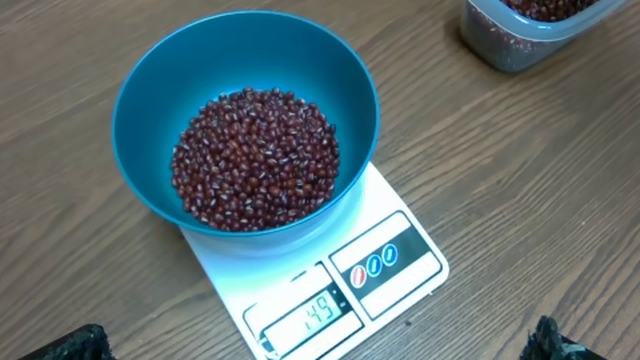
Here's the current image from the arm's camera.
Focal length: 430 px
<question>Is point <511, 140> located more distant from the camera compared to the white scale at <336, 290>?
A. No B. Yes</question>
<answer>B.</answer>
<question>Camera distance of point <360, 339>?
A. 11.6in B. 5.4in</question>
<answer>A.</answer>
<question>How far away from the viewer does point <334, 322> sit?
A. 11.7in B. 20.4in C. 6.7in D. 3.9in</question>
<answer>A.</answer>
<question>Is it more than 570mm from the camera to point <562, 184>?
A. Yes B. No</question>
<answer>B.</answer>
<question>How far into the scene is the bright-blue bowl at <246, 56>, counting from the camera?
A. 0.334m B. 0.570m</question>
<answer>A.</answer>
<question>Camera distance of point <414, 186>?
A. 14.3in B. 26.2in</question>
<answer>A.</answer>
